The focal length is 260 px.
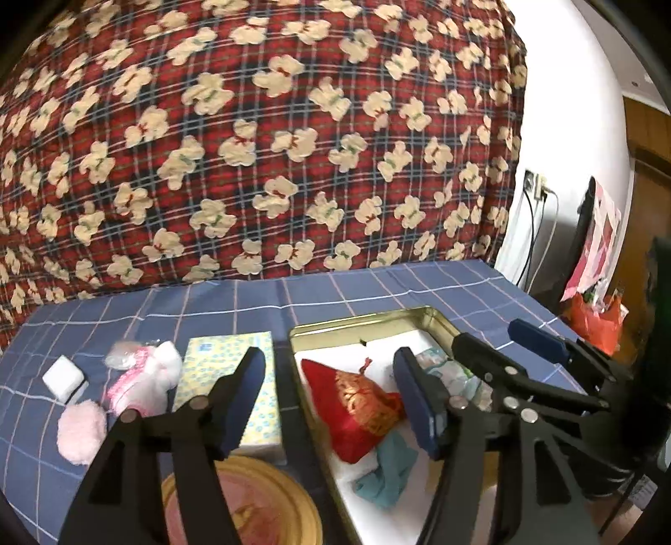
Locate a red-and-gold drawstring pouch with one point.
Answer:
(361, 411)

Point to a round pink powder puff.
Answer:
[81,431]

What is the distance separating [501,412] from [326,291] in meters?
0.39

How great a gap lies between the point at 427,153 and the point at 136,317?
0.62 m

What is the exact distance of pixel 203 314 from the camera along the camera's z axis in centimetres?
36.4

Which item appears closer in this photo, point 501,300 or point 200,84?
point 200,84

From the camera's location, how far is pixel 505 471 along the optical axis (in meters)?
0.05

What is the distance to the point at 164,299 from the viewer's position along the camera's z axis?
1.256 ft

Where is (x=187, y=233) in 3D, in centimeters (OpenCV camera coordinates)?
(-23.6, -9.0, 37.7)

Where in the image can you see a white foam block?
[63, 374]

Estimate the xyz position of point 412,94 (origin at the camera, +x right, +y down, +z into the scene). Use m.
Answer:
(0.165, -0.375, 0.376)

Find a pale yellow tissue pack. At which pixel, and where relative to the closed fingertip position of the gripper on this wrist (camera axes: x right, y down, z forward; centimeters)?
(209, 359), offset (-11.2, 3.4, 8.7)

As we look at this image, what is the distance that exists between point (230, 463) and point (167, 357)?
142 mm

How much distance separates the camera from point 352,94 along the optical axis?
1.139ft

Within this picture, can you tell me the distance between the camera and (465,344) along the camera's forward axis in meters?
0.13

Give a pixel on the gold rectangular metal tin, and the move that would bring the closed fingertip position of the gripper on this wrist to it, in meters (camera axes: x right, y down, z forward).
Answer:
[361,327], offset (0.040, 0.015, 0.179)

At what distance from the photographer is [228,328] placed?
1.130 ft

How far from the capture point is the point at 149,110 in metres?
0.24

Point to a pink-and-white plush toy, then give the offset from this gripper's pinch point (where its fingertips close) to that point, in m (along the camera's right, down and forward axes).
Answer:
(147, 377), offset (-0.182, 0.056, 0.069)

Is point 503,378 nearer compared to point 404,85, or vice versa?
point 503,378

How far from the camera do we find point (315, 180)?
1.355 ft

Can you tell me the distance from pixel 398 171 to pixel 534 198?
22.99 inches

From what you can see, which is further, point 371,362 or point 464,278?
point 464,278
